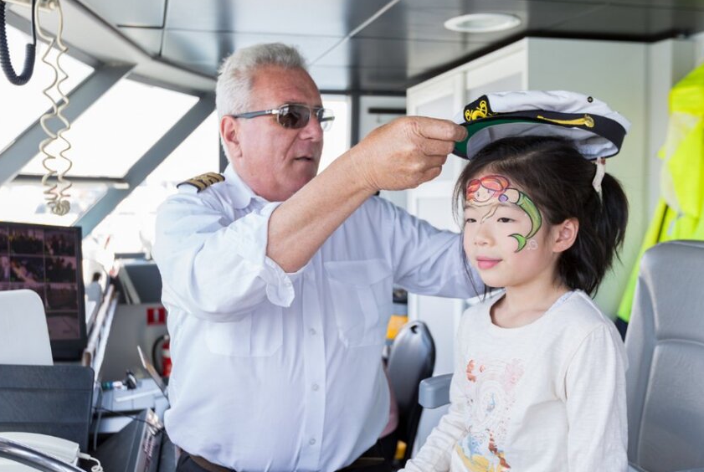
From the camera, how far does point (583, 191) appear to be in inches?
61.3

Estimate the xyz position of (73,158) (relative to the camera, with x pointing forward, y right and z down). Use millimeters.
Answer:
(4780, -1836, -510)

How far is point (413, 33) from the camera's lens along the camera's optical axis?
3.90 m

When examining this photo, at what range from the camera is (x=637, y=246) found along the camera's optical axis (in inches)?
153

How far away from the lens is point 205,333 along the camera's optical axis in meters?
1.73

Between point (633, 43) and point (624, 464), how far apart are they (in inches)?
123

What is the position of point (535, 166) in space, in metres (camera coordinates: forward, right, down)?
(1.50, 0.38, -0.14)

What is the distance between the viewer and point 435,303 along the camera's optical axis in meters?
5.18

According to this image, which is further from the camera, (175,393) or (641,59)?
(641,59)

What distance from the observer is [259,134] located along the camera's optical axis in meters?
1.88

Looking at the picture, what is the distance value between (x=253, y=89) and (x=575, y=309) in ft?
3.27

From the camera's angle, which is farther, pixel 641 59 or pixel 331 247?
pixel 641 59

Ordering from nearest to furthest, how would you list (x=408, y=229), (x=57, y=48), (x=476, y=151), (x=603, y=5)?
1. (x=476, y=151)
2. (x=408, y=229)
3. (x=603, y=5)
4. (x=57, y=48)

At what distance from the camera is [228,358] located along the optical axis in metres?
1.70

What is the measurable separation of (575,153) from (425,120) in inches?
17.8

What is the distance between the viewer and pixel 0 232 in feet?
7.06

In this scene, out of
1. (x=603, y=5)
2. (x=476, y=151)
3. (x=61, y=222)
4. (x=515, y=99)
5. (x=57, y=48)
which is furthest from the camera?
(x=61, y=222)

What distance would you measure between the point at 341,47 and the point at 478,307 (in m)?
2.97

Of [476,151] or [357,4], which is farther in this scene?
[357,4]

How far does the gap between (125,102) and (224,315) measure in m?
4.18

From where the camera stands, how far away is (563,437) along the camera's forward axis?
1374mm

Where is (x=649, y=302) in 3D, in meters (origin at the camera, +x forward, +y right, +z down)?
(1.97, 0.81, 0.18)

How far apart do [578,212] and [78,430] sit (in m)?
1.19
